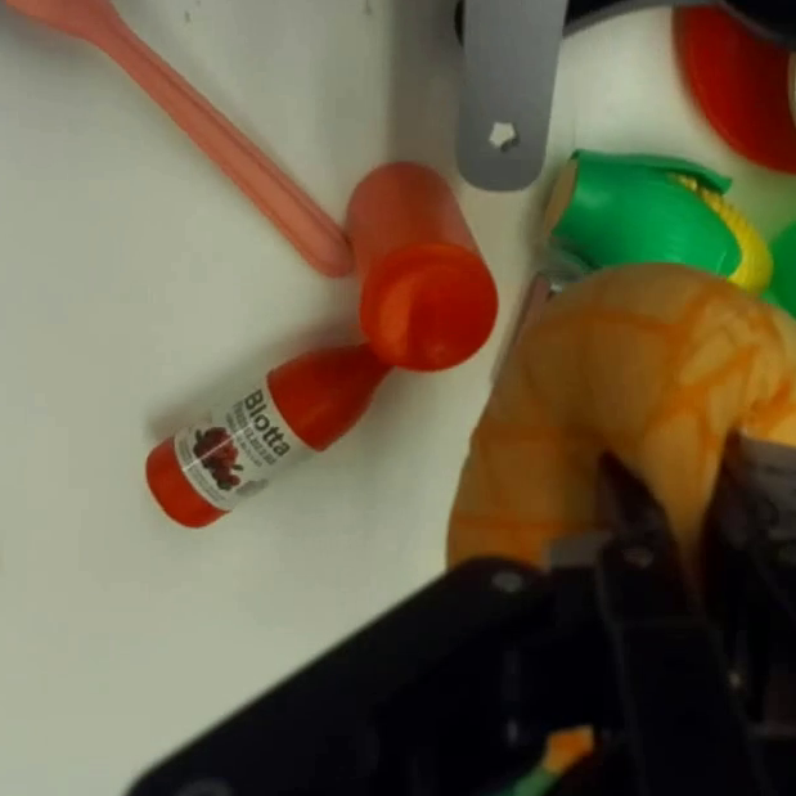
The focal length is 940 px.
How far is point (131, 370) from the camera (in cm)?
32.5
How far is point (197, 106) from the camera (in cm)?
27.6
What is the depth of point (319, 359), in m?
0.312
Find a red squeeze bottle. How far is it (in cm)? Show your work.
Position in the image: (270, 426)
Edges: (245, 391), (292, 464)
Apparent size = sqrt((292 - 245)**2 + (464 - 391)**2) = 87 px
Actual size ~ 2.9 cm
Depth = focal length * actual size / apparent size = 940 * 2.9 / 87 = 31.3 cm
